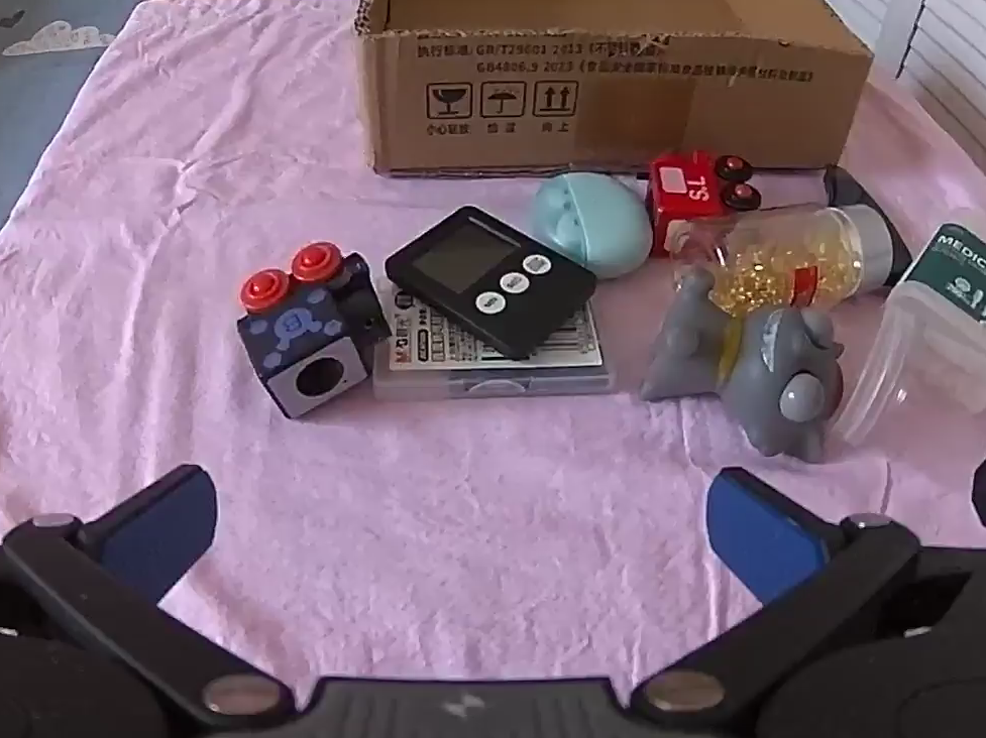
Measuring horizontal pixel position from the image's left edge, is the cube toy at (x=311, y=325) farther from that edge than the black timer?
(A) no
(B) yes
A
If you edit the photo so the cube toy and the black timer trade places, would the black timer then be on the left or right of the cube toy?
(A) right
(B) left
B
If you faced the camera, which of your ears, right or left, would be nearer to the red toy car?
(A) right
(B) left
B
